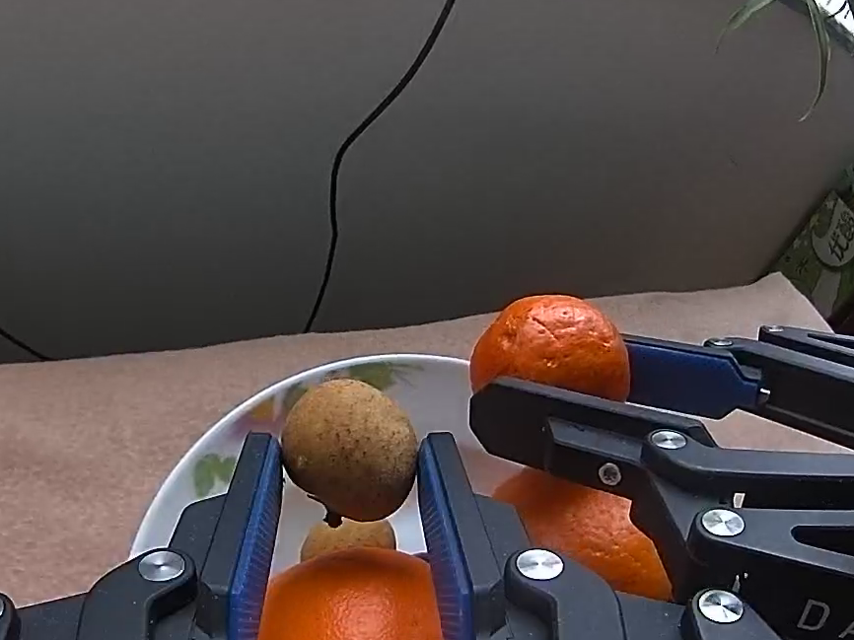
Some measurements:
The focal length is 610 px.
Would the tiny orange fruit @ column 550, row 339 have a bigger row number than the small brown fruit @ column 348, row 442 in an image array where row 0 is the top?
no

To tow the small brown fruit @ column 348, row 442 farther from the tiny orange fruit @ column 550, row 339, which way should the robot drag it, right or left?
left

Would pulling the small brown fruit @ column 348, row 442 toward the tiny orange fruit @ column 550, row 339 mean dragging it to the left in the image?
no

